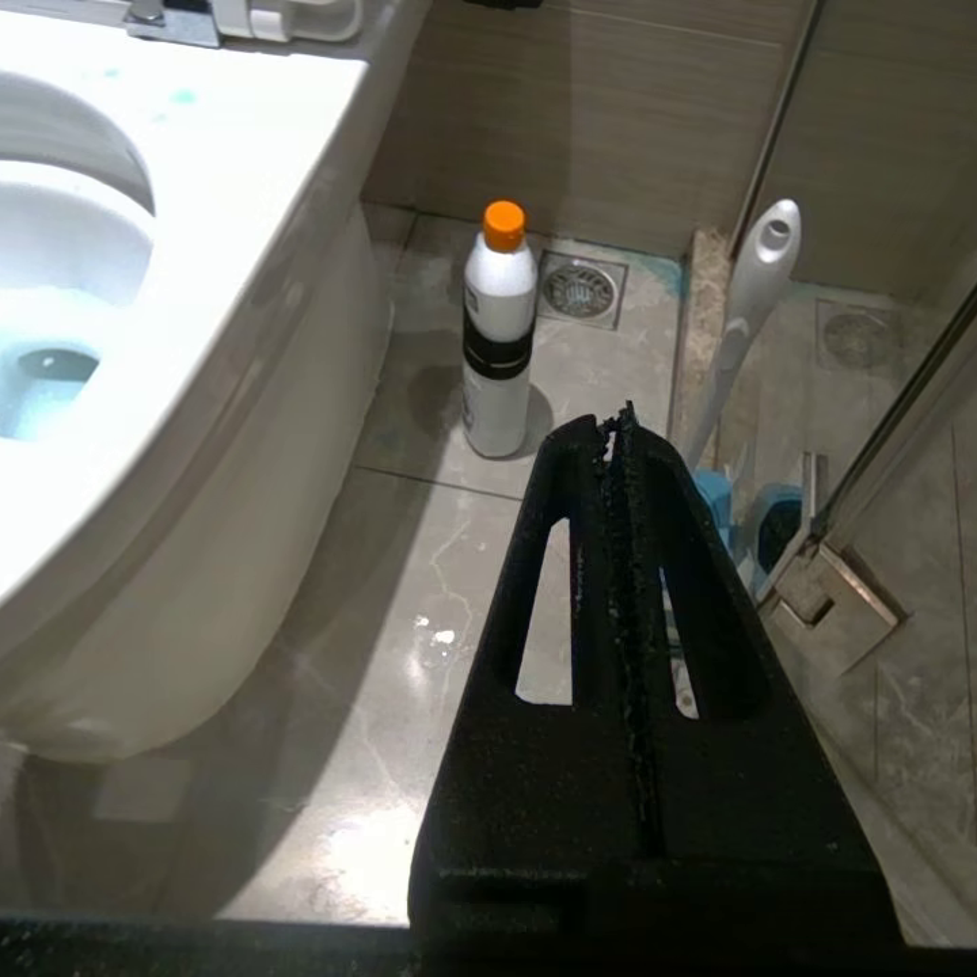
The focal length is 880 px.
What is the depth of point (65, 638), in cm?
41.9
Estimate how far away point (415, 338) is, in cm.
90.0
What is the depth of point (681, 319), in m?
0.936
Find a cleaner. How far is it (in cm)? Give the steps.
Pixel: (498, 334)
Endpoints: (463, 329), (532, 329)
Apparent span = 532 - 463 = 69 px
Physical span ≈ 5.6 cm
Distance from the camera = focal length * physical span / apparent span = 880 * 5.6 / 69 = 71.4 cm
